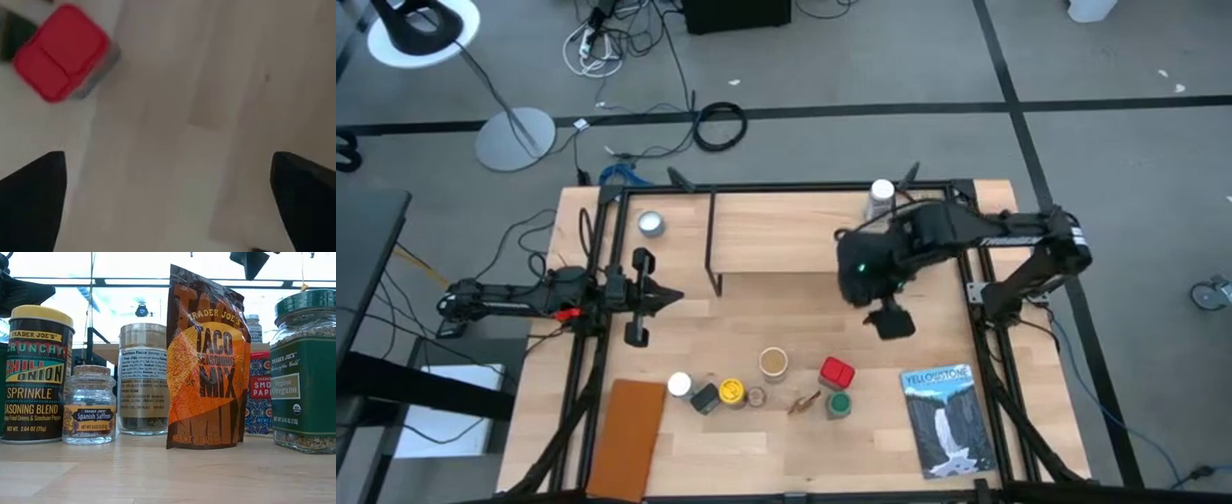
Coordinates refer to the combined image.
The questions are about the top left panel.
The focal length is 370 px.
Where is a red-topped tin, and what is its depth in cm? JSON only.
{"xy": [60, 51], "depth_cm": 26.2}
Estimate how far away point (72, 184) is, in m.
0.35
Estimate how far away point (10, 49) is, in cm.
28.2
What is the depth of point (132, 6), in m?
0.34
